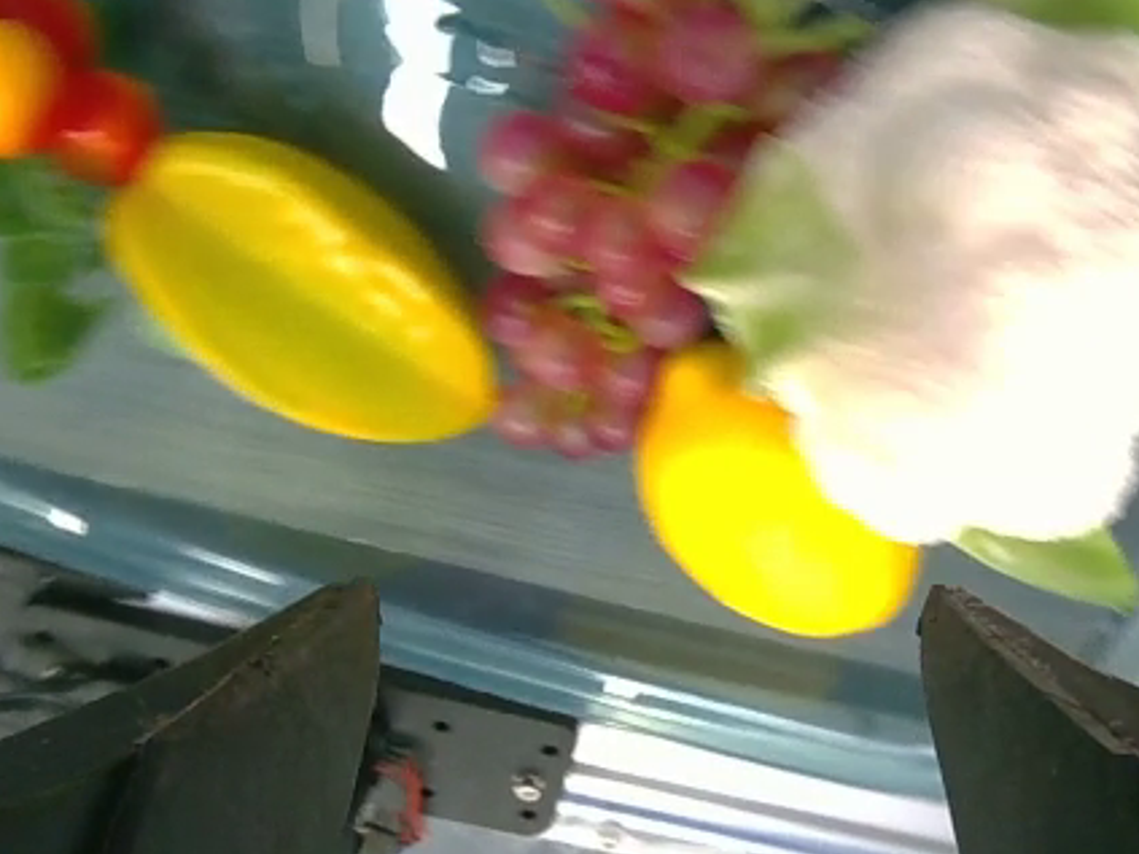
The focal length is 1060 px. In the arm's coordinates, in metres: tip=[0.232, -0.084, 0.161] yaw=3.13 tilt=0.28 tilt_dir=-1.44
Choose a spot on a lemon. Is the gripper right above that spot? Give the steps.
Lemon: at (755, 502)
Spot straight below the gripper: (670, 297)
Gap right in the image ≈ 0.022 m
Gap up in the image ≈ -0.045 m
Image right, in the arm's axes = (cos(yaw), sin(yaw)) = (cos(3.13), sin(3.13)) = (-1.000, 0.012)
Image up, in the arm's axes = (-sin(yaw), cos(yaw)) = (-0.012, -1.000)
Move = gap right × image right + gap up × image up = 0.022 × (-1.000, 0.012) + (-0.045) × (-0.012, -1.000) = (-0.021, 0.045) m
New position = tip + move = (0.232, -0.084) + (-0.021, 0.045) = (0.211, -0.039) m
Length of the move = √((-0.021)² + 0.045²) = 0.050 m
Lined up (within 0.02 m)? 0.050 ≥ 0.02, so no
